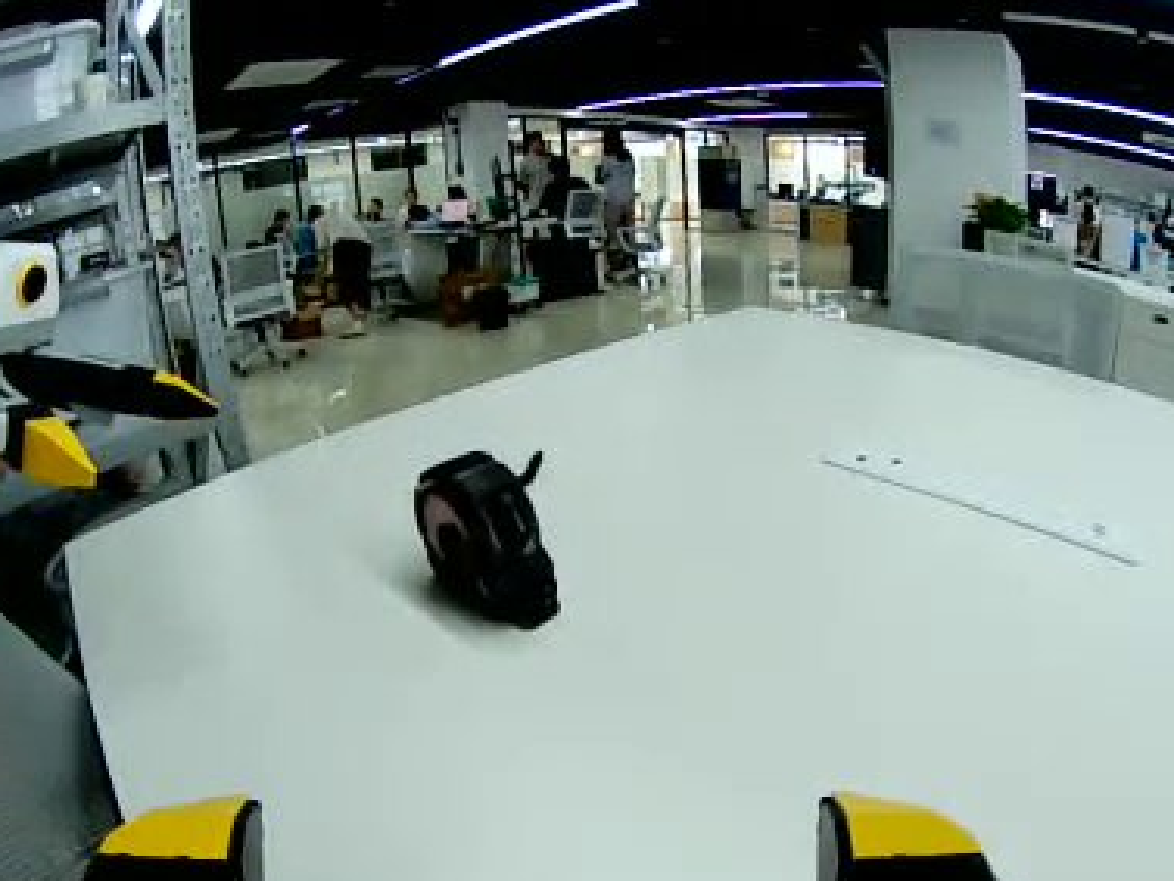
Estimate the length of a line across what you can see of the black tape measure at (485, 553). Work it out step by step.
True span ≈ 9.4 cm
Endpoints: (473, 452), (493, 613)
Span in pixels = √((493 − 473)² + (613 − 452)²) = 162 px
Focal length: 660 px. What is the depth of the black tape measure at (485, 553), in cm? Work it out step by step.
Depth = focal length × true span / span in pixels = 660 × 9.4 / 162 = 38.3 cm
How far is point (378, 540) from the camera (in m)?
0.49
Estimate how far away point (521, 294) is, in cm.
467.1
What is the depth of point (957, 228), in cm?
409.1
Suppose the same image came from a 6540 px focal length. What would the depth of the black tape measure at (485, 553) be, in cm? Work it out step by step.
Depth = focal length × true span / span in pixels = 6540 × 9.4 / 162 = 379.5 cm
